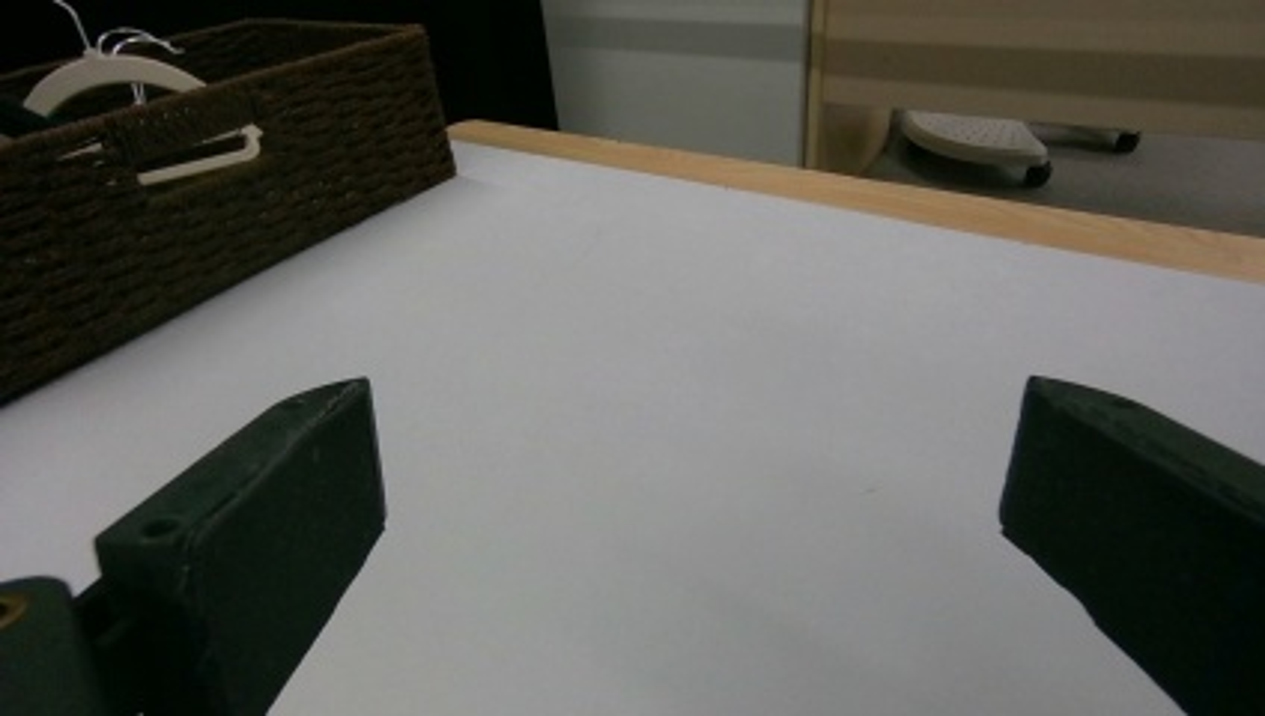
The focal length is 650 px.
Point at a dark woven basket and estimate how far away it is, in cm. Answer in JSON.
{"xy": [120, 249], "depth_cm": 38.1}
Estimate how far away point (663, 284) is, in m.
0.385
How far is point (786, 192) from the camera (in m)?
0.494
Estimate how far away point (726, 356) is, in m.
0.327
